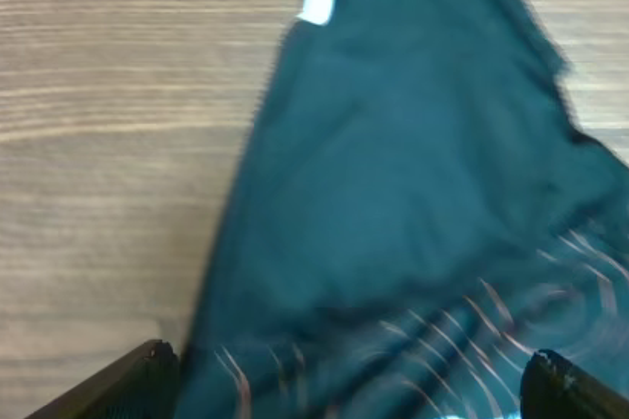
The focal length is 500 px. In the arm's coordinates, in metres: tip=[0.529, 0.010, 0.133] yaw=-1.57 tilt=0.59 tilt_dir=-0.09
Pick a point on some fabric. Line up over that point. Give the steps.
Fabric: at (446, 242)
Spot straight below the gripper: (332, 302)
Offset right in the picture ≈ 0.053 m
Offset up in the picture ≈ 0.029 m
Picture right, in the arm's axes = (cos(yaw), sin(yaw)) = (cos(-1.57), sin(-1.57)) = (0.001, -1.000)
Picture up, in the arm's axes = (-sin(yaw), cos(yaw)) = (1.000, 0.001)
Move = offset right * picture right + offset up * picture up = 0.053 * (0.001, -1.000) + 0.029 * (1.000, 0.001) = (0.029, -0.053) m
New position = tip + move = (0.529, 0.010) + (0.029, -0.053) = (0.558, -0.043) m
Length of the move = sqrt(0.029^2 + (-0.053)^2) = 0.060 m
Lined up before moving (within 0.02 m)? 0.060 >= 0.02, so no
